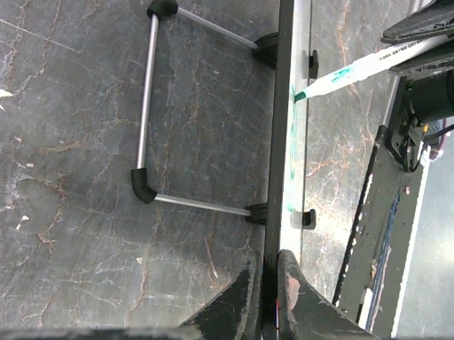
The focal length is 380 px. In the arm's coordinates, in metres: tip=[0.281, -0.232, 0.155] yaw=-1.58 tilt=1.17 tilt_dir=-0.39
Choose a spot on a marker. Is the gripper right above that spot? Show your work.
Marker: at (395, 55)
Going straight down, the gripper lands at: (128, 263)
Offset right in the image ≈ 0.058 m
Offset up in the image ≈ 0.097 m
Image right, in the arm's axes = (cos(yaw), sin(yaw)) = (cos(-1.58), sin(-1.58)) = (-0.009, -1.000)
Image up, in the arm's axes = (-sin(yaw), cos(yaw)) = (1.000, -0.009)
Move = offset right * image right + offset up * image up = 0.058 * (-0.009, -1.000) + 0.097 * (1.000, -0.009) = (0.096, -0.059) m
Target = tip + move = (0.281, -0.232) + (0.096, -0.059) = (0.377, -0.291) m
Length of the move = sqrt(0.096^2 + (-0.059)^2) = 0.113 m
Lined up (within 0.02 m)? 0.113 >= 0.02, so no
